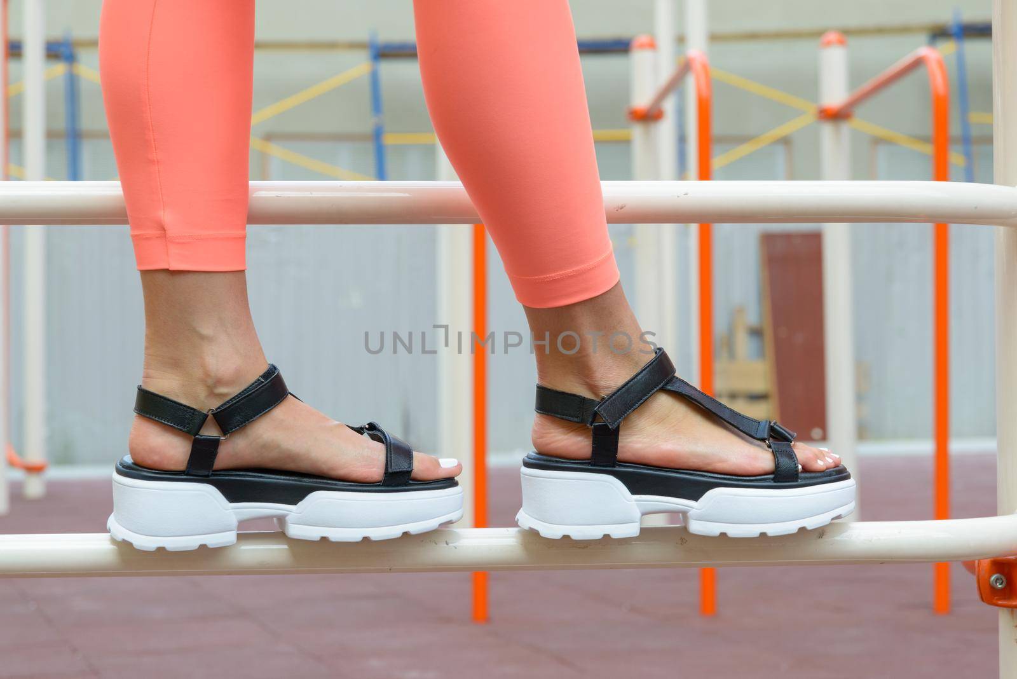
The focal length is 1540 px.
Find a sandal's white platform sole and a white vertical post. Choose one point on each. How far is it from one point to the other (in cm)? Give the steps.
Sandal's white platform sole: pixel (299, 519), depth ≈ 114.5 cm
White vertical post: pixel (839, 266), depth ≈ 277.6 cm
Offset across the image ≈ 79.6 cm
Depth offset = 277.6 - 114.5 = 163.1 cm
Distance = sqrt(offset across the image^2 + depth offset^2) = sqrt(79.6^2 + 163.1^2) = 181.5 cm
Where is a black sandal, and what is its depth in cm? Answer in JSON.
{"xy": [266, 490], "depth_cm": 115.1}
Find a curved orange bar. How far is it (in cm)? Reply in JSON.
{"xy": [941, 283], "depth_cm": 233.1}
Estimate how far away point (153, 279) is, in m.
1.115
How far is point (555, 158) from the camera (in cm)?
107.2
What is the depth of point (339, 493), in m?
1.143
